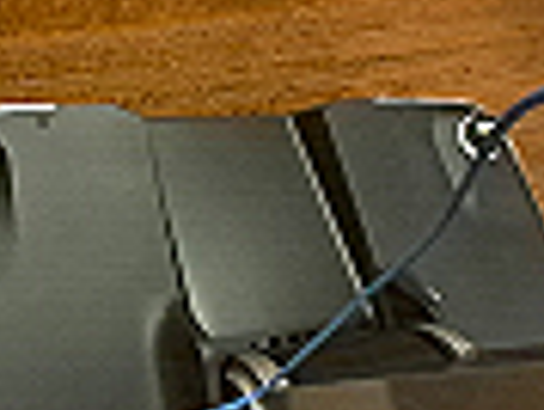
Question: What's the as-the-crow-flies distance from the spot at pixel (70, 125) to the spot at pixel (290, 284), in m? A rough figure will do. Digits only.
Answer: 0.25

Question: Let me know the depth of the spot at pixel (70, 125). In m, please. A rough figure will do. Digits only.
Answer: 0.47

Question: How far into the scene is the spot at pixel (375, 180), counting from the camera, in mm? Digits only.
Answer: 585

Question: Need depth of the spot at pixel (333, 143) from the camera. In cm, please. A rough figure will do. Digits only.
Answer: 59

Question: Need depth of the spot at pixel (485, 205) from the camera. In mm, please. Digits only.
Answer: 632

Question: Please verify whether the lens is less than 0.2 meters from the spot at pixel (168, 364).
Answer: no

